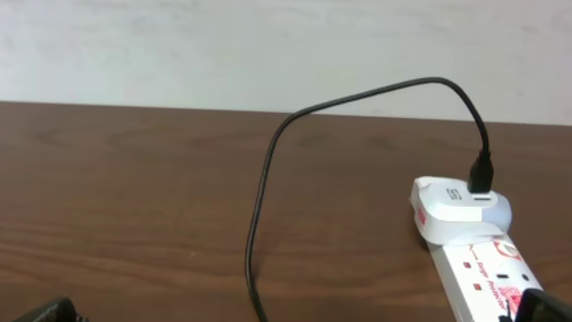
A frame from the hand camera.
Please compare the surface at (413,158) and the surface at (283,225) and say which is nearer to the camera. Tell me briefly.

The surface at (283,225), I think.

Depth comparison between the surface at (121,237) and the surface at (516,32): which is farther? Tell me briefly.

Probably the surface at (516,32).

What's the range from the camera to the surface at (151,12)? Tell me briefly.

Around 56.8 cm.

Could you estimate how far the surface at (198,85) is from the camera? Tell me briefly.

Somewhere near 61.3 cm.

Length of the straight line joining the surface at (516,32) and the surface at (413,158)? Tell me briefly.

~23.7 cm

Find the real distance, not the image one, between the surface at (198,85) and the surface at (151,12). Tell me briefly.

Looks like 11.1 cm.

